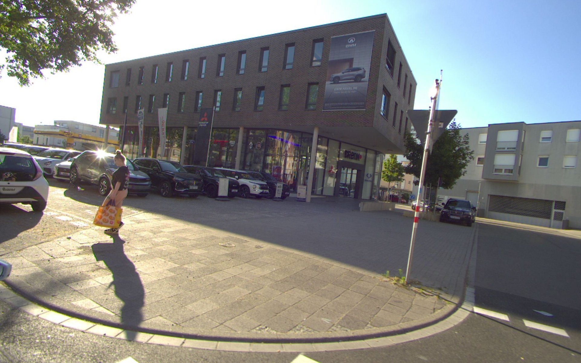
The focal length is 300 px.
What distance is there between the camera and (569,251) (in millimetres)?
12613

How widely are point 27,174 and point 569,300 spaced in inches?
463

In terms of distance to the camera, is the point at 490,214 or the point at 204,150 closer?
the point at 204,150

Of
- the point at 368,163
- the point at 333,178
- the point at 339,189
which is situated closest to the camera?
the point at 333,178

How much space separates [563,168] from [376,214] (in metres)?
29.7

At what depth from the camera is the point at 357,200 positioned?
2703 cm

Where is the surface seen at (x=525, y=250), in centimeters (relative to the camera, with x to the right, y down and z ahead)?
(907, 227, 1157)

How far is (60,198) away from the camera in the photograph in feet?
34.1

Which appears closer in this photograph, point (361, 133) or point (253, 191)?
point (253, 191)

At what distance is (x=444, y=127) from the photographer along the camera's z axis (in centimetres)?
531

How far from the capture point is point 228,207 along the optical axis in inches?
530

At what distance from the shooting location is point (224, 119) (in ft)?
89.0

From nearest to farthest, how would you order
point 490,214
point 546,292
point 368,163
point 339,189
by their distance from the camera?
point 546,292 → point 368,163 → point 339,189 → point 490,214

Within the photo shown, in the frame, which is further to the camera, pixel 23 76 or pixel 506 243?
pixel 23 76

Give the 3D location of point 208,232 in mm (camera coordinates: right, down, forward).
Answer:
(-2050, 1024, 7392)

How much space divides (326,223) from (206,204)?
5623mm

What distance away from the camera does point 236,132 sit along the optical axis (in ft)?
103

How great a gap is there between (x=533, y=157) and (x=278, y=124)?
3331 centimetres

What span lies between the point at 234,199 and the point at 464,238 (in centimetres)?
1203

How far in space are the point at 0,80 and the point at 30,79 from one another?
8.62 m

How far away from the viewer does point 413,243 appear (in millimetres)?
9965

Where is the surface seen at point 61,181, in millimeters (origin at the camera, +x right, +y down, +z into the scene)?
(-11404, -383, 14779)

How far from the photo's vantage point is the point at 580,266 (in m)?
9.24
